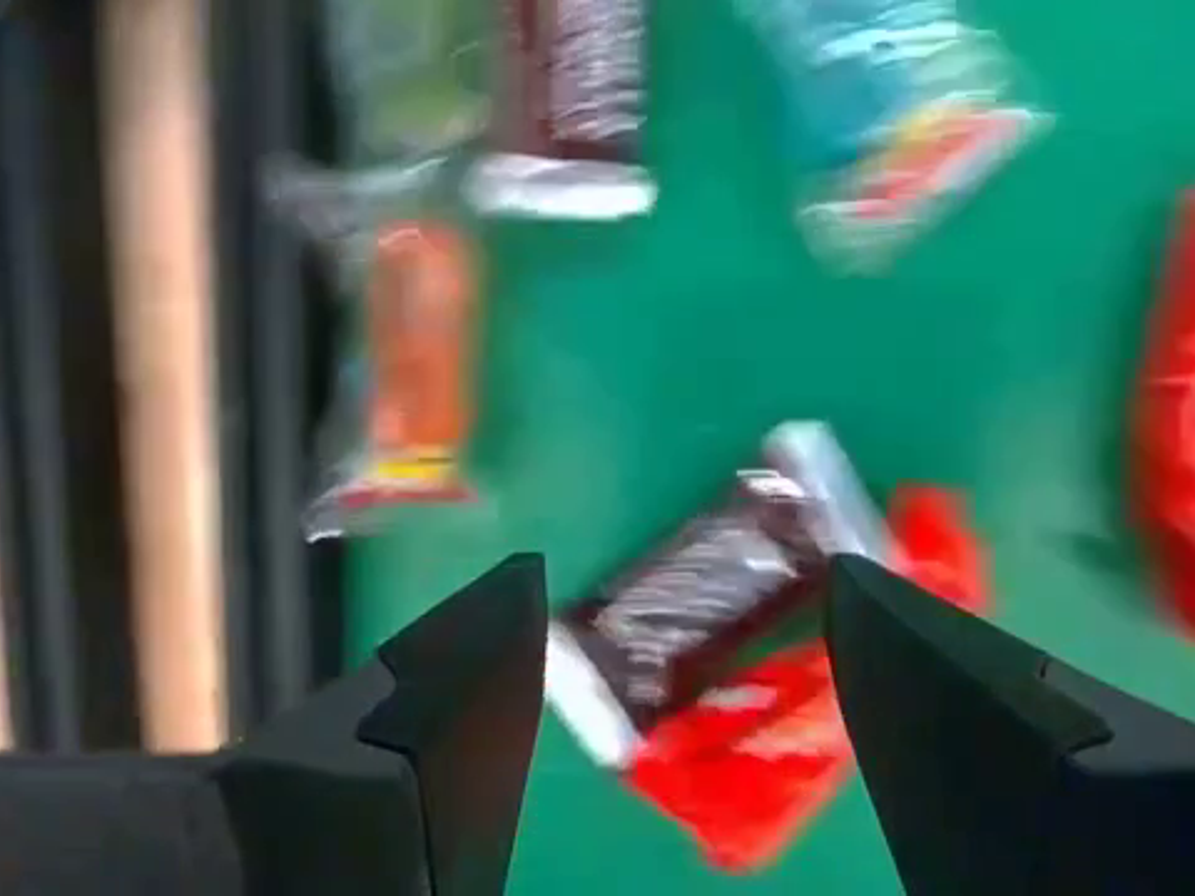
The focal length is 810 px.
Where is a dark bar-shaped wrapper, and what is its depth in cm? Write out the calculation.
Position in the image: (648, 638)
Edges: (556, 706), (855, 478)
Apparent size = √((855 - 556)² + (706 - 478)²) = 376 px
True size ≈ 7.4 cm
Distance from the camera = focal length · true size / apparent size = 810 · 7.4 / 376 = 15.9 cm
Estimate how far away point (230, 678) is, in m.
0.170
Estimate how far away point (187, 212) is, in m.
0.171
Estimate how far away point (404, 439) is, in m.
0.157
